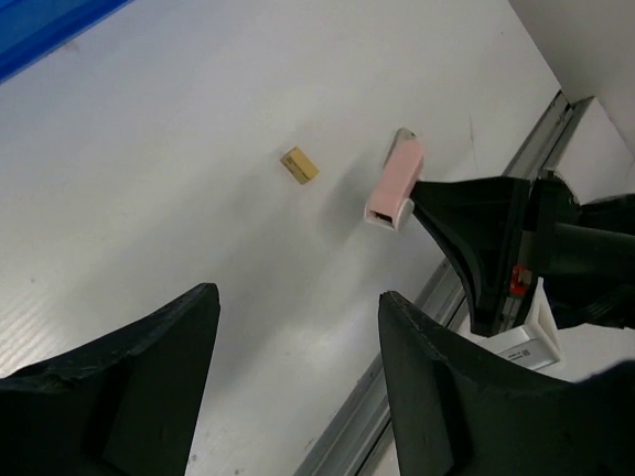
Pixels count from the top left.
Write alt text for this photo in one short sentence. A black robotic gripper holds a pink and white piece over a pale table.
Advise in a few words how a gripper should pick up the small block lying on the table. Pinch it gently by opposite sides.
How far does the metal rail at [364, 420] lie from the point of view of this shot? Around 414mm.
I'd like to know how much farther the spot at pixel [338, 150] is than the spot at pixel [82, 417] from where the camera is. Around 385mm.
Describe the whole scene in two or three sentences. A pale, smooth work surface is seen from above, with a small tan block lying on it and part of a blue object in the top left corner. On the right, a black robotic gripper holds a pink and white piece near a metal rail along the edge of the surface. Two dark gripper fingers reach in from the bottom of the view.
